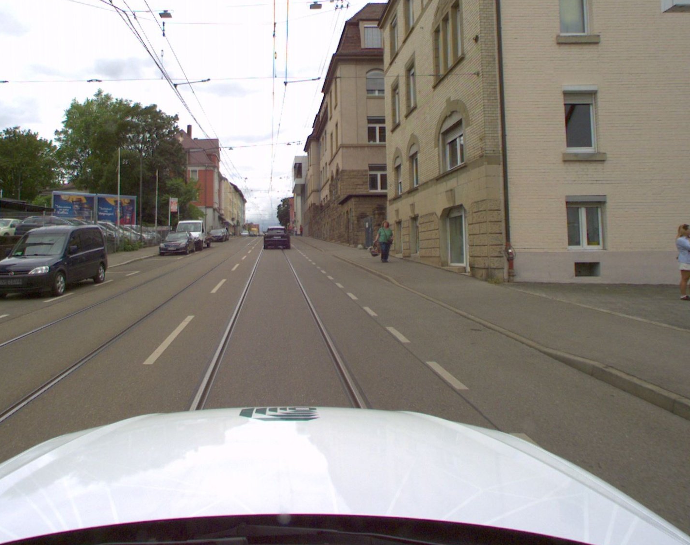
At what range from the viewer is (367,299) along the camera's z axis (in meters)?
10.5

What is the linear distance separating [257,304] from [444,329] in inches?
152

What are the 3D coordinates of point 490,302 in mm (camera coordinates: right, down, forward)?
(2768, 546, 9957)

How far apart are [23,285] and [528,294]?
11.2 metres

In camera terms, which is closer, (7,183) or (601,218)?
(601,218)

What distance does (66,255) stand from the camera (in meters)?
11.0

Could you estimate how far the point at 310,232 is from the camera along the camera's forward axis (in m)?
68.8

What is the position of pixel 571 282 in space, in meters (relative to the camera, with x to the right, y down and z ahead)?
(5.84, 0.19, 13.69)

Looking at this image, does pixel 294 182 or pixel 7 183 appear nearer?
pixel 7 183

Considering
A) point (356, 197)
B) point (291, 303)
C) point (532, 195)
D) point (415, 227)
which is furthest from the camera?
point (356, 197)

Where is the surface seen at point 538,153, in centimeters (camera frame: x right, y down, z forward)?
(511, -321, 1349)

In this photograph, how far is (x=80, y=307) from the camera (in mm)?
8909

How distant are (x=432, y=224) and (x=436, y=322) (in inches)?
381

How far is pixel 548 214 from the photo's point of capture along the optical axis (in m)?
13.6

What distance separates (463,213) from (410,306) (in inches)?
261

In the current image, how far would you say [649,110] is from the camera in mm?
13907

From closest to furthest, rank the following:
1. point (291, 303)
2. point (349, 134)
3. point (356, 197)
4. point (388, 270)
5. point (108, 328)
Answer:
point (108, 328), point (291, 303), point (388, 270), point (356, 197), point (349, 134)

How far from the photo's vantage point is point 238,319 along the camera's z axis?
794 cm

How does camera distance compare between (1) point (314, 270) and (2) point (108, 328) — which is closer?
(2) point (108, 328)

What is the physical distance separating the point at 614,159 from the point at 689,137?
2156 mm

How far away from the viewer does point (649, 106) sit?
1389cm

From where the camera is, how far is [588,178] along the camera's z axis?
540 inches

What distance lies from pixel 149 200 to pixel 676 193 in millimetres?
42542
